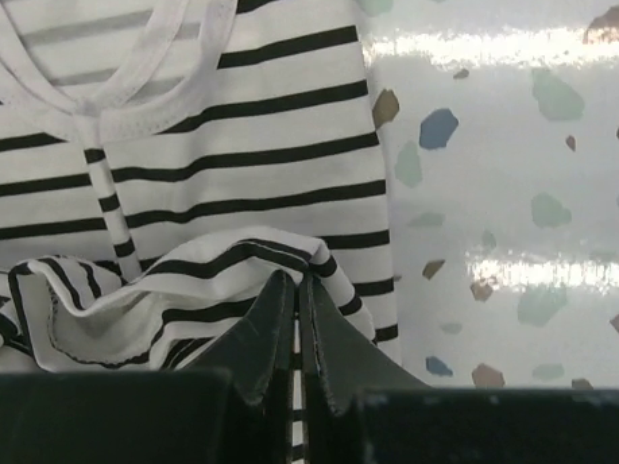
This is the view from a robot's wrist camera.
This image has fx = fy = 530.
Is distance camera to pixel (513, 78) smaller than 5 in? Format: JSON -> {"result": false}
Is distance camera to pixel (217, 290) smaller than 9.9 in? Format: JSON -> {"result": true}
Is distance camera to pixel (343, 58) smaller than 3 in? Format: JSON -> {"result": false}
